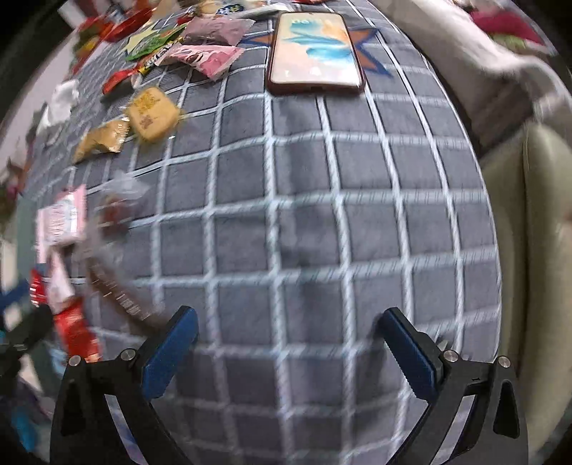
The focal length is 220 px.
The surface at (214, 71) has a depth from the camera of 14.6 cm.
The distance from the camera to the surface at (144, 111) is 14.4 cm.
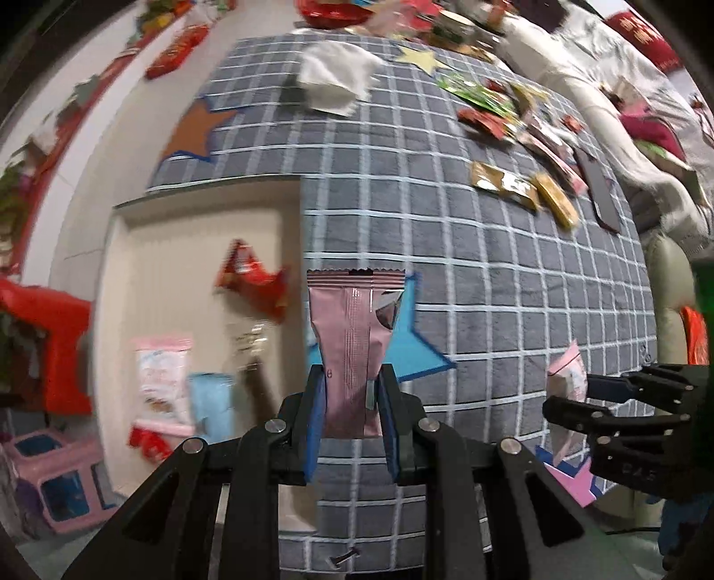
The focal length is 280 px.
The surface at (443, 308) has a depth from the camera of 22.3 cm.
The distance from the camera to the surface at (335, 532) is 17.5 cm.
